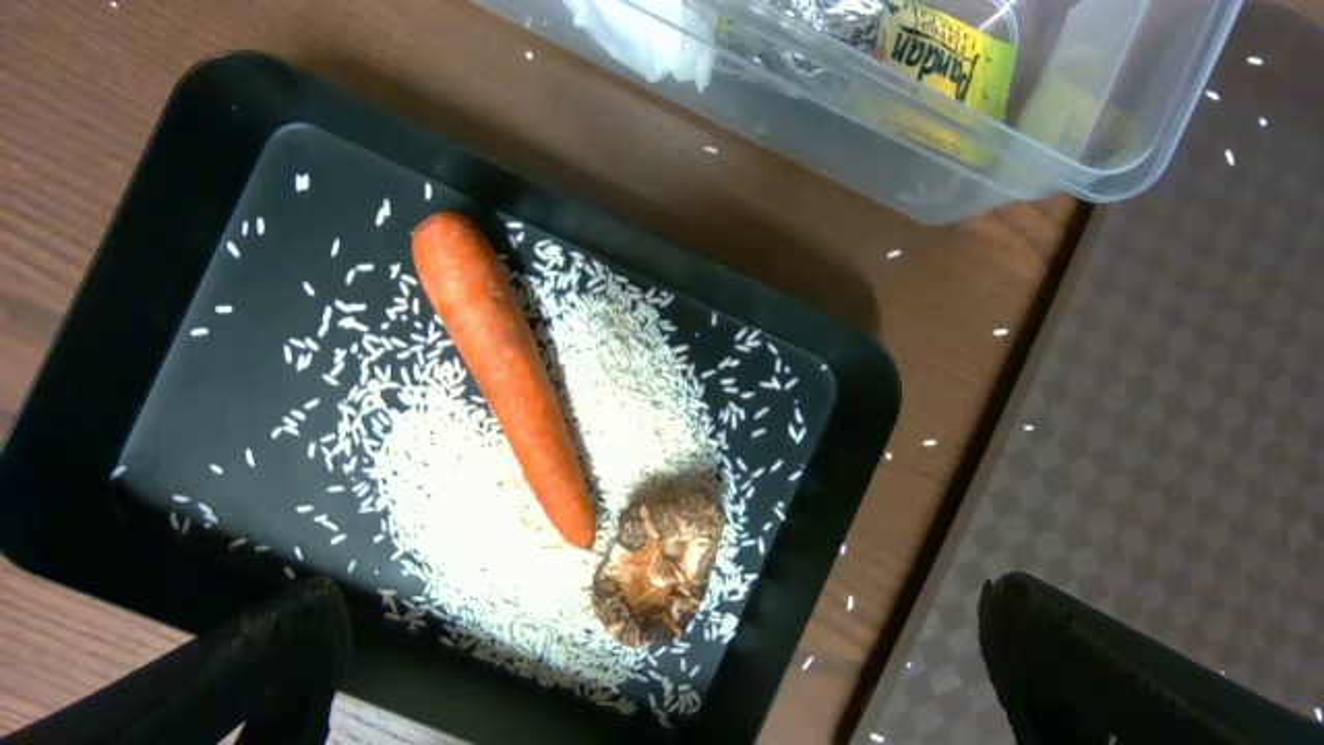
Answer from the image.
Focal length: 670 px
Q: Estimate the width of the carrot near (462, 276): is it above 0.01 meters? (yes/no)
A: yes
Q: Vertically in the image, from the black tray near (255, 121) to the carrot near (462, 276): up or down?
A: down
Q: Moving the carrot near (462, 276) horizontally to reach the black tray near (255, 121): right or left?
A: left
